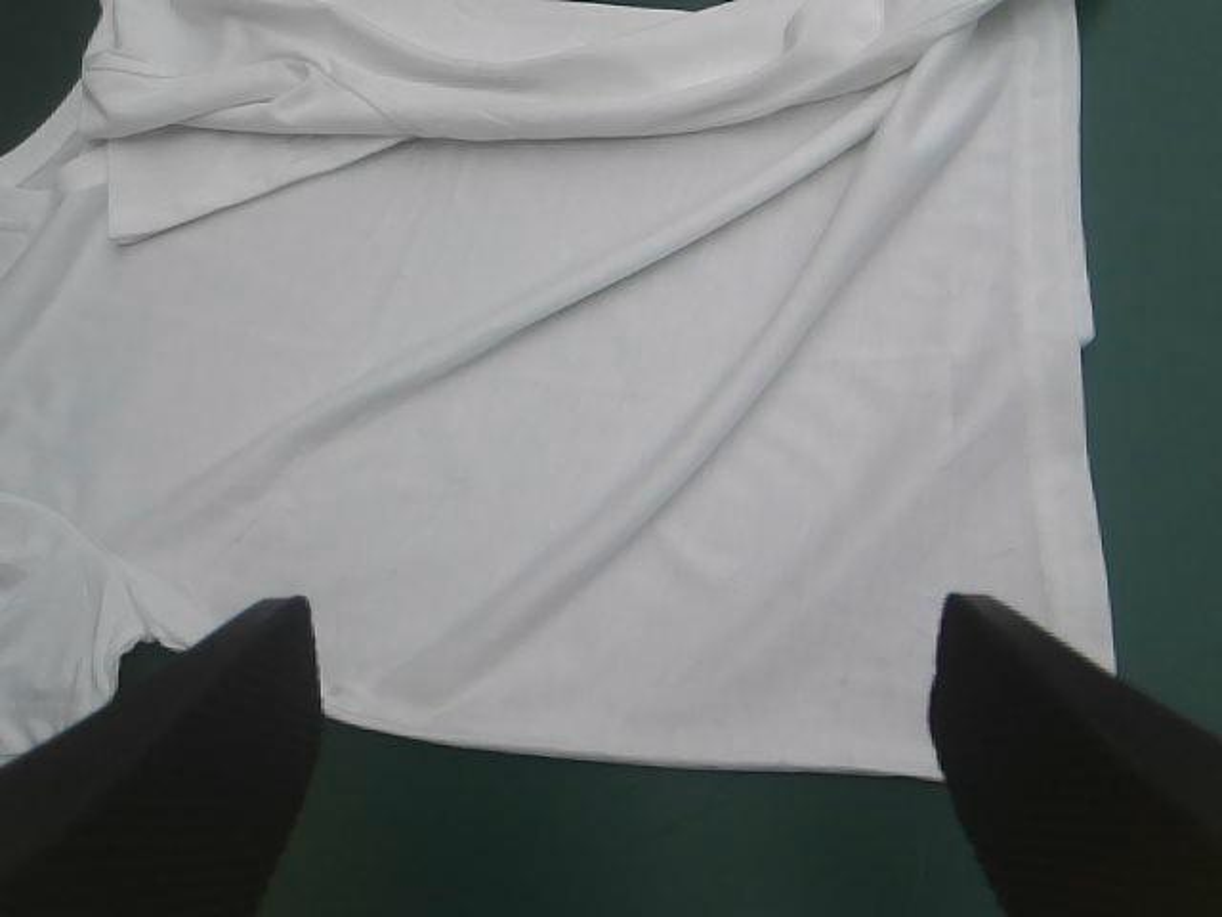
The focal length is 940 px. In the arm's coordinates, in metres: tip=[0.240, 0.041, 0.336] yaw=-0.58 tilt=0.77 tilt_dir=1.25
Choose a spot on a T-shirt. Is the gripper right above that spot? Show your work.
T-shirt: at (617, 352)
Where the gripper would land: (769, 746)
Gap right in the picture ≈ -0.059 m
Gap up in the picture ≈ 0.166 m
Picture right, in the arm's axes = (cos(yaw), sin(yaw)) = (cos(-0.58), sin(-0.58)) = (0.836, -0.548)
Picture up, in the arm's axes = (-sin(yaw), cos(yaw)) = (0.548, 0.836)
Move = gap right * picture right + gap up * picture up = -0.059 * (0.836, -0.548) + 0.166 * (0.548, 0.836) = (0.042, 0.171) m
Target = tip + move = (0.240, 0.041) + (0.042, 0.171) = (0.282, 0.212) m
Distance to move = sqrt(0.042^2 + 0.171^2) = 0.176 m
Lined up (within 0.02 m)? 0.176 >= 0.02, so no
